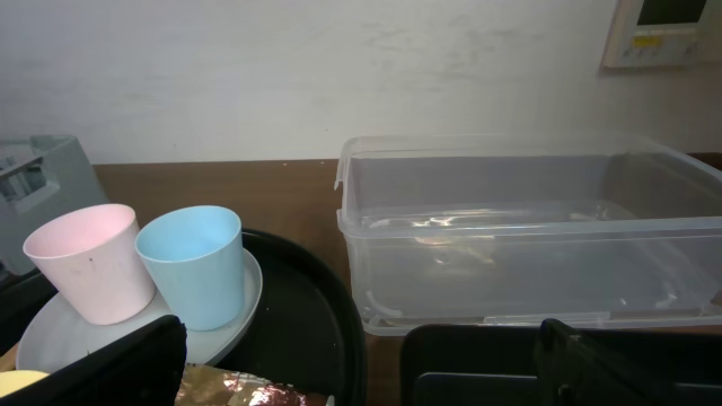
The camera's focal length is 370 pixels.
Q: If the robot visits the gold foil wrapper first and then the pink cup, which way does it travel between them, right or left?
A: left
Q: Asked which side of the pink cup the gold foil wrapper is on, which answer would be a lie, right or left?
A: left
Q: Using the usual image convention with the origin at the top-left corner, which has a smaller row index: the gold foil wrapper or the pink cup?
A: the pink cup
Q: Viewing this photo on a small screen that starts at the top and scrolls down, which of the pink cup or the gold foil wrapper comes into view last?
A: the gold foil wrapper
